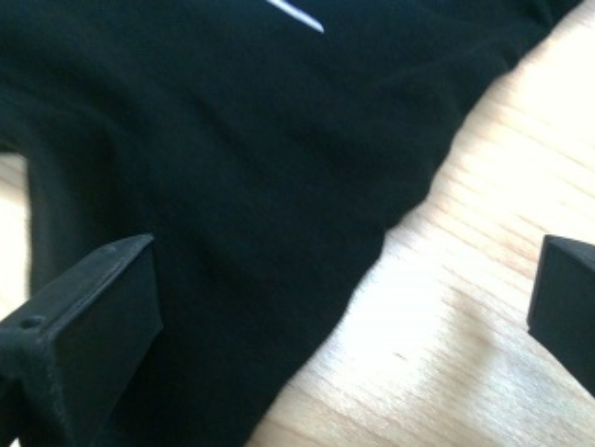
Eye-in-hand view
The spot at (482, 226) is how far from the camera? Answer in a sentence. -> Its depth is about 12.0 cm.
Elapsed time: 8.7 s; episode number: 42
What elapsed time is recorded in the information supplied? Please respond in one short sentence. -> The recorded elapsed time is 8.7 s.
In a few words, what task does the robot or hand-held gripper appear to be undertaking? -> Possibly handling or folding fabric.
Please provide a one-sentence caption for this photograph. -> A dark piece of fabric lies on a pale wooden surface between two black gripper fingers.
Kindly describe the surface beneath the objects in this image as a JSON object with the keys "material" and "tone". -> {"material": "wood", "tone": "light"}
